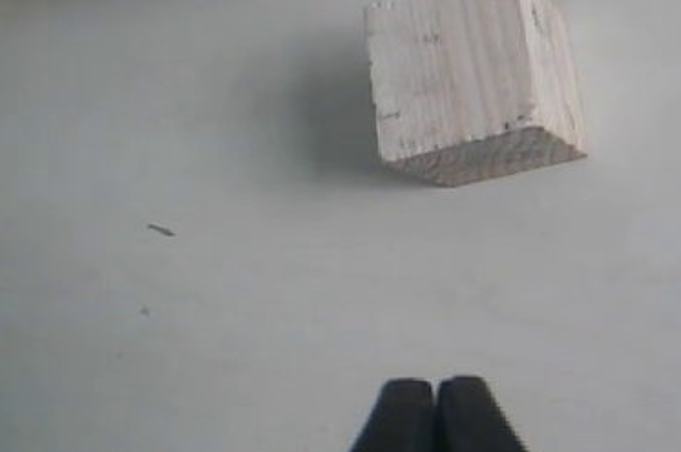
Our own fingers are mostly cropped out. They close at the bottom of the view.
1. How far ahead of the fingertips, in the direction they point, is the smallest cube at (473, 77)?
~15.1 centimeters
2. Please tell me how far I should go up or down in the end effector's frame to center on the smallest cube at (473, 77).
1.6 centimeters up
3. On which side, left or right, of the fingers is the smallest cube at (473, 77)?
Right
